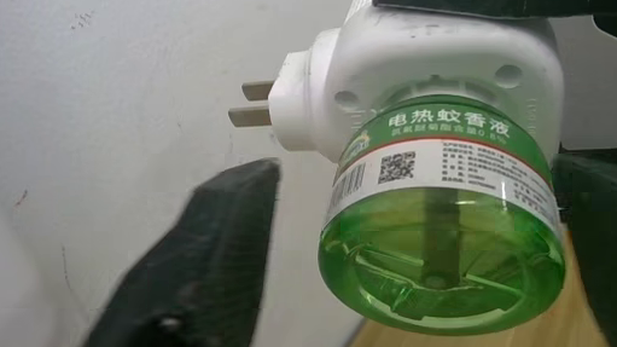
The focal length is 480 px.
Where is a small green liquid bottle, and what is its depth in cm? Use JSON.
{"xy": [440, 242], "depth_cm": 7.5}
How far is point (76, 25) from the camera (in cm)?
15.4
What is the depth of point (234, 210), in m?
0.08
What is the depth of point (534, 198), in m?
0.07
